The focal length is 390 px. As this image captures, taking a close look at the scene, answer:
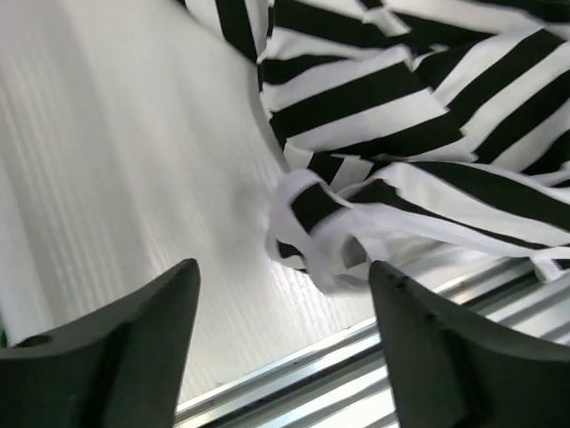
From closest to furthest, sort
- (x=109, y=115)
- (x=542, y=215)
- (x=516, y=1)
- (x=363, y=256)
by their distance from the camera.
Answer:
(x=363, y=256) → (x=542, y=215) → (x=109, y=115) → (x=516, y=1)

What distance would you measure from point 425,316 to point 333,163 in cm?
16.2

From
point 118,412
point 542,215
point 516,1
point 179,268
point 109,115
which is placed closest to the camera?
point 118,412

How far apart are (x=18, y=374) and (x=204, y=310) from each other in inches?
8.90

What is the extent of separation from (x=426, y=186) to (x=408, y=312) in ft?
0.430

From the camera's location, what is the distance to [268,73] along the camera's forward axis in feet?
0.845

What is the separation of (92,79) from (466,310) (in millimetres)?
259

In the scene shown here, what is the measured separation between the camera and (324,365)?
0.956 feet

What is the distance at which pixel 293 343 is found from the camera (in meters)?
0.284

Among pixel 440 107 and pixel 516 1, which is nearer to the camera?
pixel 440 107

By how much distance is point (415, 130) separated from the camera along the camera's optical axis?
238 millimetres

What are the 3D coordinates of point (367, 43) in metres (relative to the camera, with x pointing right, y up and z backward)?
(0.057, 0.117, -0.268)

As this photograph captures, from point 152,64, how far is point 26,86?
79mm

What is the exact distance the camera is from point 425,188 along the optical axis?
22.2 cm

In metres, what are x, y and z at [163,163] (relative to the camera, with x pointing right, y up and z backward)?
(-0.082, 0.034, -0.265)

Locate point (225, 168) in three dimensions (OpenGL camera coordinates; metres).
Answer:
(-0.041, 0.031, -0.272)

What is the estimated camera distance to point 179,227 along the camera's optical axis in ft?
0.877

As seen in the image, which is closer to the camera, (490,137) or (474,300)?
(490,137)

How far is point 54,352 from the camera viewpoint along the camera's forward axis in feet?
0.213

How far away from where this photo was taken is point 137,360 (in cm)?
9.1

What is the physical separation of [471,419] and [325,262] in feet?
0.437

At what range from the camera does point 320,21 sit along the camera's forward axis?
10.23 inches

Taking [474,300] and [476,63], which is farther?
[474,300]
